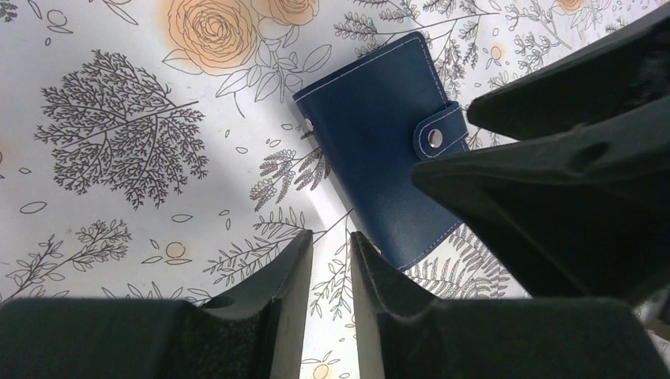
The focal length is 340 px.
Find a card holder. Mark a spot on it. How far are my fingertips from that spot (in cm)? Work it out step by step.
Where the fingertips would meet: at (331, 236), depth ≈ 14.9 cm
Card holder: at (387, 121), depth ≈ 16.7 cm
Ahead = object depth − fingertip depth = 16.7 − 14.9 = 1.8 cm
Right of the fingertips ≈ 2.7 cm
Down from the fingertips ≈ -5.4 cm
Straight-line distance = √(ahead² + right² + down²) = √(1.8² + 2.7² + (-5.4)²) = 6.3 cm
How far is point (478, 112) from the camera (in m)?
0.159
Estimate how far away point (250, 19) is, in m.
0.157
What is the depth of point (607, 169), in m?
0.069
